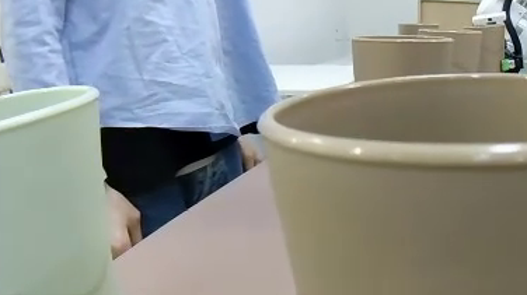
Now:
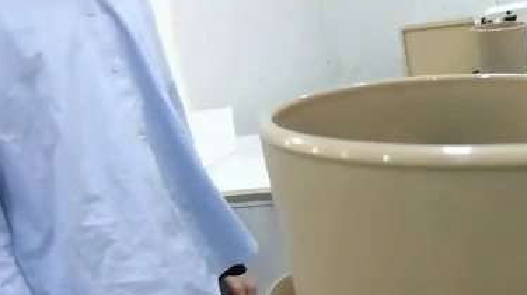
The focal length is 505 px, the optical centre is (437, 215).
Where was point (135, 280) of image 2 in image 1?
[177, 83]
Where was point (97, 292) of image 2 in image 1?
[136, 86]
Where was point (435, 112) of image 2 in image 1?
moved
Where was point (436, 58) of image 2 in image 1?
[449, 29]
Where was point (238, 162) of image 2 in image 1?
hidden
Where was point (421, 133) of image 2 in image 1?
moved
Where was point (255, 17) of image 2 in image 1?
out of view
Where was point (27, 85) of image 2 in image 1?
out of view
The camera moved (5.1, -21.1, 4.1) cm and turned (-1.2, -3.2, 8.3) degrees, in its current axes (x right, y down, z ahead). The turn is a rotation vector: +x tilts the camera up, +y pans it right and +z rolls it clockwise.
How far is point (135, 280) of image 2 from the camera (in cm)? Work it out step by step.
Match in image 1: (177, 83)
Lens distortion: too large to triangulate
Depth by eye ~ 54.2 cm
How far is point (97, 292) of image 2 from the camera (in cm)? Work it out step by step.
Match in image 1: (136, 86)
Lens distortion: too large to triangulate
Depth by eye ~ 51.5 cm
